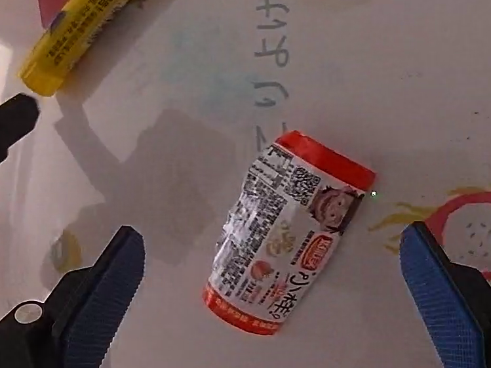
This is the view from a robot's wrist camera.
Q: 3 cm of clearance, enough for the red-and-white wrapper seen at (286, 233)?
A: No
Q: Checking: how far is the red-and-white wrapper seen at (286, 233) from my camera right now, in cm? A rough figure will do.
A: 13 cm
